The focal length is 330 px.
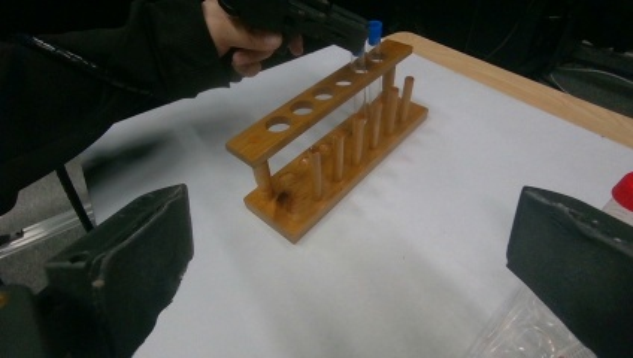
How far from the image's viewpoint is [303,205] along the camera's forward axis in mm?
301

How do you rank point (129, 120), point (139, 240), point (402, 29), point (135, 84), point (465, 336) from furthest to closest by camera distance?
1. point (402, 29)
2. point (129, 120)
3. point (135, 84)
4. point (465, 336)
5. point (139, 240)

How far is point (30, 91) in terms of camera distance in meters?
0.261

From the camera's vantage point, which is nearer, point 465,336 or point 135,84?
point 465,336

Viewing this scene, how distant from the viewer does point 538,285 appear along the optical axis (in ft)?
0.251

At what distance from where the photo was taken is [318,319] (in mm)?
241

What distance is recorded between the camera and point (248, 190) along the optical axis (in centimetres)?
33.9

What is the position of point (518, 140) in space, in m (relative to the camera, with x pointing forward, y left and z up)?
(0.367, -0.231, 0.043)

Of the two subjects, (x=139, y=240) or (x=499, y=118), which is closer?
(x=139, y=240)

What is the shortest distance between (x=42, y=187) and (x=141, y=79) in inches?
55.88

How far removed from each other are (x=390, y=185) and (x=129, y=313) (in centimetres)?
29.2

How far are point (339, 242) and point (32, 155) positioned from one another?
0.281 meters

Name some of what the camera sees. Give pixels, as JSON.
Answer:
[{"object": "rack", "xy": [329, 163]}]

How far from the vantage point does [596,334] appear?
0.064 m

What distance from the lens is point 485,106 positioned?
416 mm

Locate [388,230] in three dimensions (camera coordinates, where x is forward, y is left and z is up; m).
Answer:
(0.293, -0.066, -0.047)

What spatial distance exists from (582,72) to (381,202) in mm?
1920

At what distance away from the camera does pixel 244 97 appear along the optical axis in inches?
18.52
